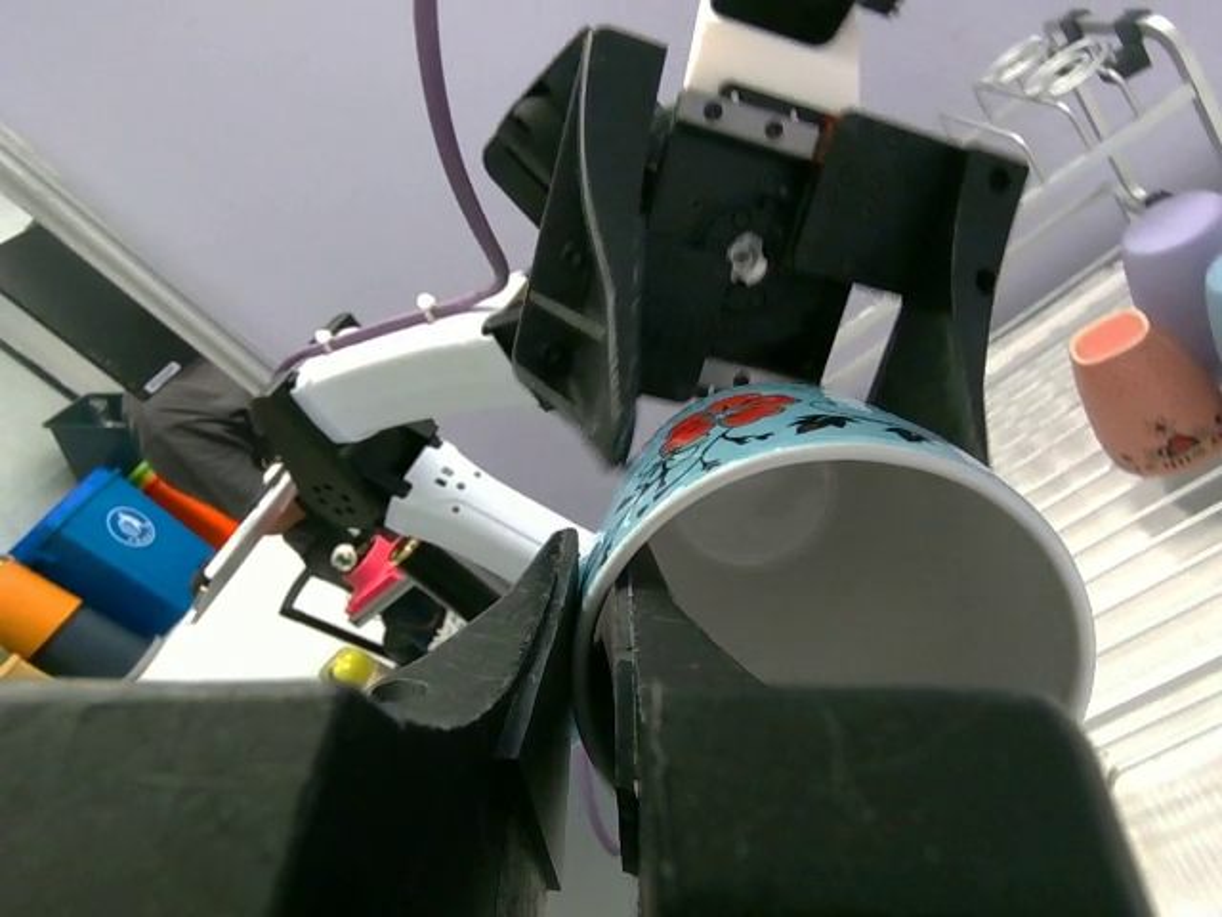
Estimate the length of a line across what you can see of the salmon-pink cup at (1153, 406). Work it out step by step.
Actual size ~ 10.1 cm
Edges: (1108, 315), (1185, 469)
Size in pixels = sqrt((1185 - 1108)**2 + (469 - 315)**2) = 172 px
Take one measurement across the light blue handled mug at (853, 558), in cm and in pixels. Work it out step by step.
Actual size ~ 7.5 cm
Edges: (582, 590), (1056, 535)
Size in pixels = sqrt((1056 - 582)**2 + (590 - 535)**2) = 477 px
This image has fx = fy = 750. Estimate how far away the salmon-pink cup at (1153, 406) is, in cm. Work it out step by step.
Depth = focal length * actual size / size in pixels = 750 * 10.1 / 172 = 44.0 cm
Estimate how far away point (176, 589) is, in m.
2.420
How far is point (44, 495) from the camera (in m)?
2.426
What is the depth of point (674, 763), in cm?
3.1
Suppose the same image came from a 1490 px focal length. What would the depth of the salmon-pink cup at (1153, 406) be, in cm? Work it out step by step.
Depth = focal length * actual size / size in pixels = 1490 * 10.1 / 172 = 87.5 cm
